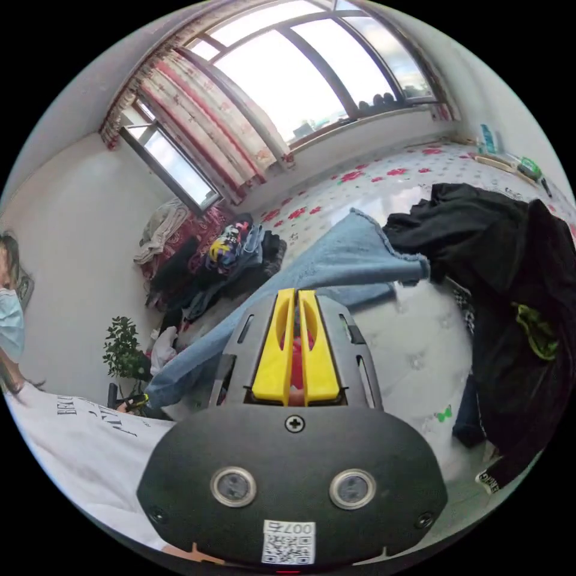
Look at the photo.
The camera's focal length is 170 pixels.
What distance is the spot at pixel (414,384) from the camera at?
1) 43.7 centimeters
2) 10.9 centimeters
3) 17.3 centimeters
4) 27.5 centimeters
4

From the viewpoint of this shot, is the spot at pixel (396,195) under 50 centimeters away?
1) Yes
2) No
2

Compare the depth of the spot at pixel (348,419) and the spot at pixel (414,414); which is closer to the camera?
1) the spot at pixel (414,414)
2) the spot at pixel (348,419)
2

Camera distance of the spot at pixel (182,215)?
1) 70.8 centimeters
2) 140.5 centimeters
2

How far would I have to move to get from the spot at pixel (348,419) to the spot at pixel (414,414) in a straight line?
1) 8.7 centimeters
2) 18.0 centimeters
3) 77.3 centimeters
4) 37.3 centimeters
4

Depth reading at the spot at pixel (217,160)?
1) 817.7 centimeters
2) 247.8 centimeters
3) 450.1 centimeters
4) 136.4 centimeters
4

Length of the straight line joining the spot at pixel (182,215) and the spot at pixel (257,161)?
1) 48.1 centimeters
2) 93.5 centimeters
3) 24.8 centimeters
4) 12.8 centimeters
2

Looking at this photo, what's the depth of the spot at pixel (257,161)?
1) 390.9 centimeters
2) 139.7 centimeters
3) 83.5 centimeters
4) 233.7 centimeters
2

